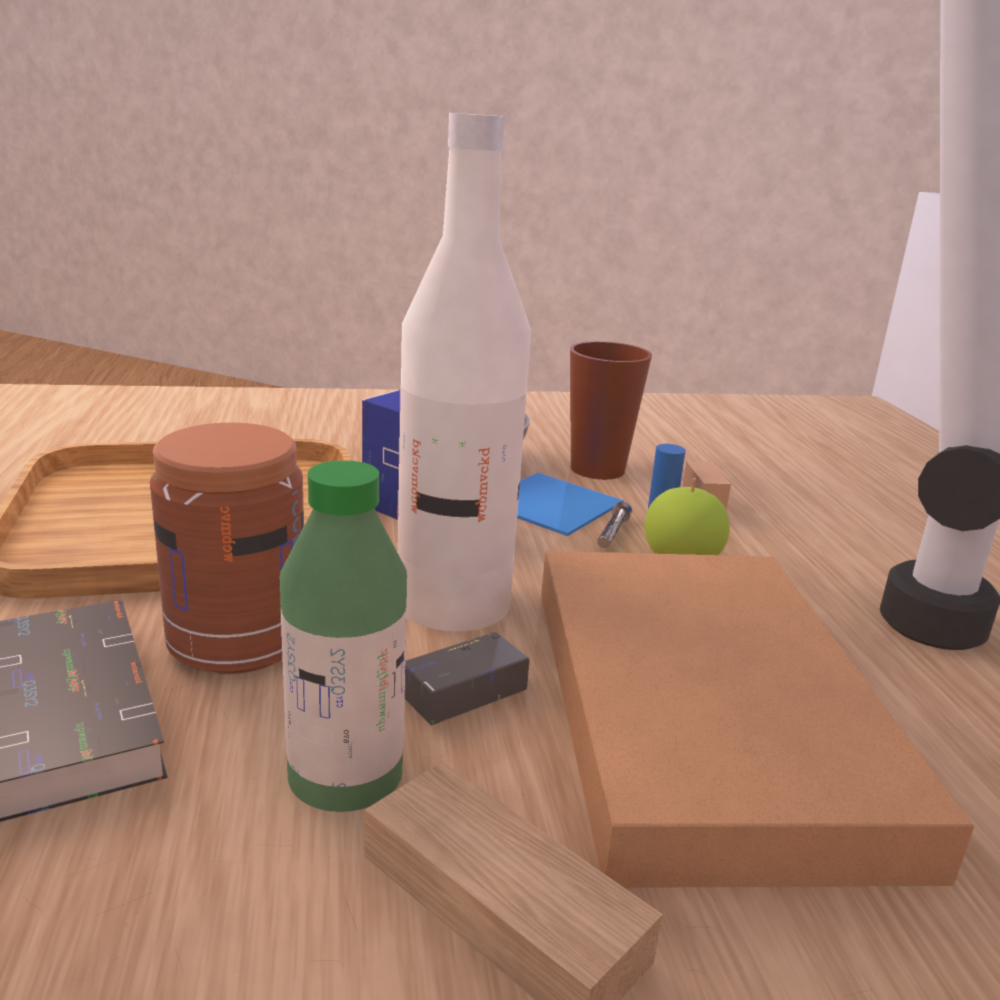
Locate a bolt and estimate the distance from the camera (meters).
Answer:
[614, 523], 0.712 meters

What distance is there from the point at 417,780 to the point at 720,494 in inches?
16.69

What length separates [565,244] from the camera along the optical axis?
3.312 meters

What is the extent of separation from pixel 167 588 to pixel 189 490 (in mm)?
65

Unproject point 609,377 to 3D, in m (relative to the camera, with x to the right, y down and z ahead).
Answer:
(0.094, -0.105, 0.781)

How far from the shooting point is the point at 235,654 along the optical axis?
50.8cm

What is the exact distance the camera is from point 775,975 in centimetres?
35.7

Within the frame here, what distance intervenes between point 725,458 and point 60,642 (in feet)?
2.055

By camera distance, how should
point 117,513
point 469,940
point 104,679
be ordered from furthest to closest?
point 117,513
point 104,679
point 469,940

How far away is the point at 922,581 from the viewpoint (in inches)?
23.57

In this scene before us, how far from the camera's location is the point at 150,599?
58.8 cm

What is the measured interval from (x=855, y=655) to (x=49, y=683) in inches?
18.50

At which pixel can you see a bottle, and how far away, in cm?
(343, 645), 38.8 cm

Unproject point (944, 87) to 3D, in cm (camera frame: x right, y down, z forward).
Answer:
(25.3, -23.5, 51.8)

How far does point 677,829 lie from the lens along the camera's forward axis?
381 millimetres

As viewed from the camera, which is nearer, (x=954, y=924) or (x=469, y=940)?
(x=469, y=940)

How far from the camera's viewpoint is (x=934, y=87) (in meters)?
2.698

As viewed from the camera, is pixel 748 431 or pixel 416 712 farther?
pixel 748 431

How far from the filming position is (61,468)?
0.765 metres
